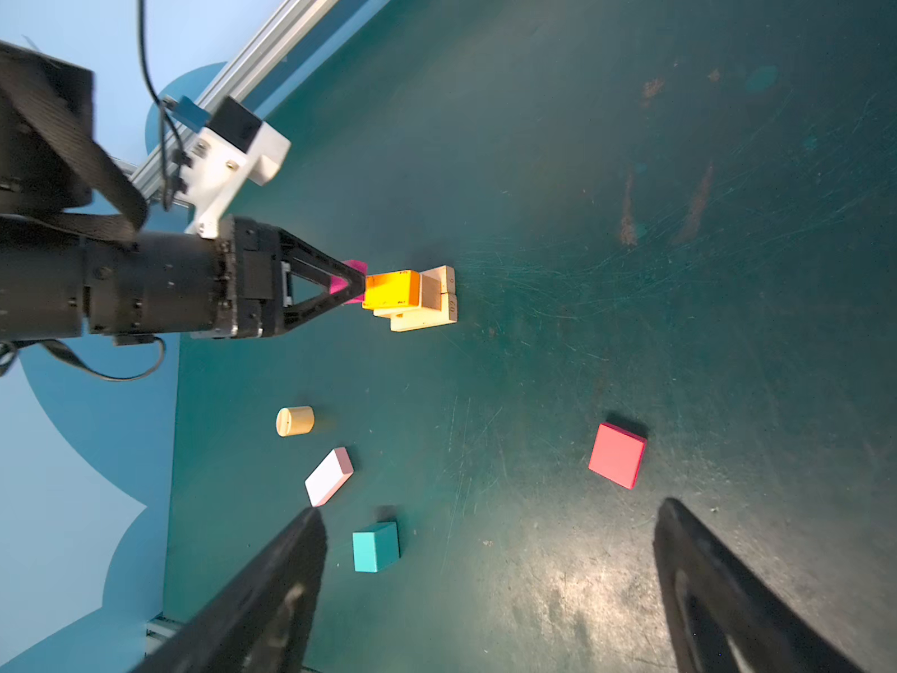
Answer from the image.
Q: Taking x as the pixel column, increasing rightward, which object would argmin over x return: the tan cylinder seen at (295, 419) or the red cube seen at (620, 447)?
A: the tan cylinder
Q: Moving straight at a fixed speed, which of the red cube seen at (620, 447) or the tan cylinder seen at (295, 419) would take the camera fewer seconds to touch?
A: the red cube
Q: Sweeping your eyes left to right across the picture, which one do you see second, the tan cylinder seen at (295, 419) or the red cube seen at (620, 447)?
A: the red cube
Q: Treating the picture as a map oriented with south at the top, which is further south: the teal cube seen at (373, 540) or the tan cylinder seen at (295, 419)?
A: the tan cylinder
